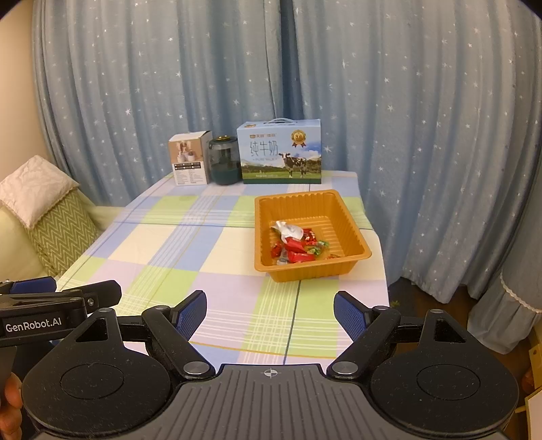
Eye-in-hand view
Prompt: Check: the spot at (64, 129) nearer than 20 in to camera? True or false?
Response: False

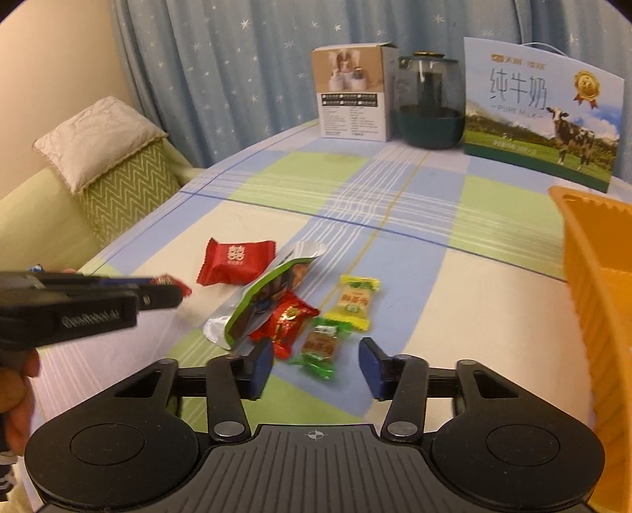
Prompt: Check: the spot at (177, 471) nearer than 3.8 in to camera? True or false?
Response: True

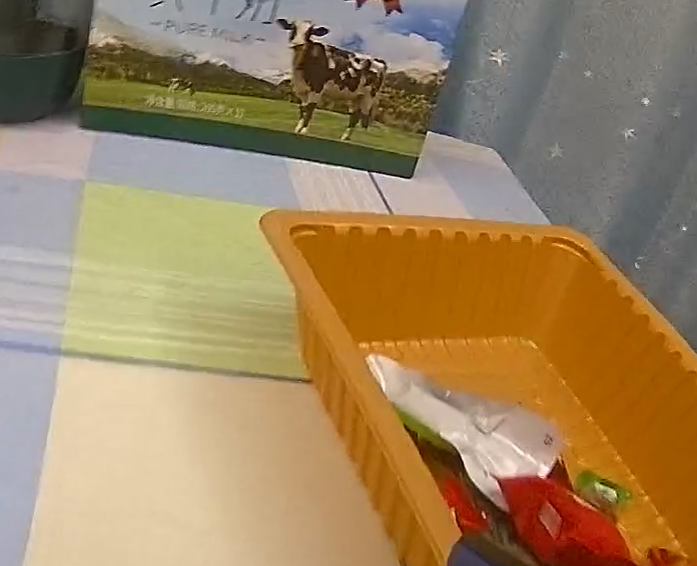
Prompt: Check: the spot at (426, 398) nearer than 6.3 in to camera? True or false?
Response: False

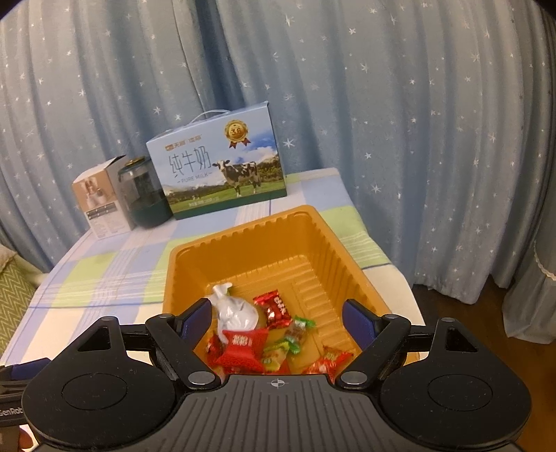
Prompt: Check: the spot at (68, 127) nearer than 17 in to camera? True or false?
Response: False

